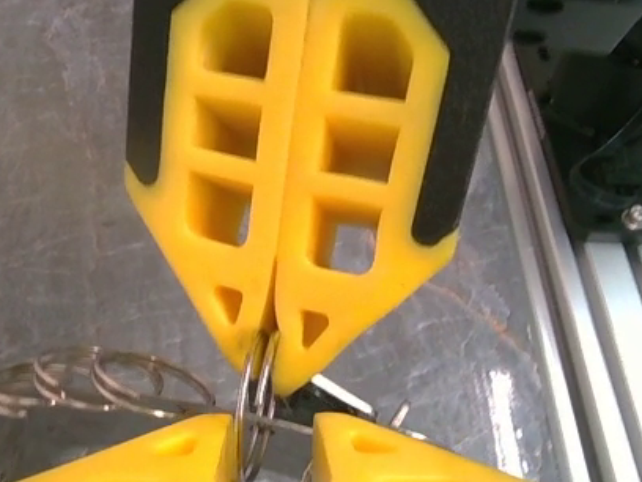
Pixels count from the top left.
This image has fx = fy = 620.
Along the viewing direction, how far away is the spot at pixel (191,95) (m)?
I'd estimate 0.087 m.
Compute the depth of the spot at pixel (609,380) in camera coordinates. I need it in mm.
The depth is 320 mm.
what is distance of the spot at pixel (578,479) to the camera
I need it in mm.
The depth is 290 mm.
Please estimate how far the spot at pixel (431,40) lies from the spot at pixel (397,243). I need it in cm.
Somewhere around 2.7 cm.
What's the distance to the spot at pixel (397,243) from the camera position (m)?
I'd say 0.087 m.
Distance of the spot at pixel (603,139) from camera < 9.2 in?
no
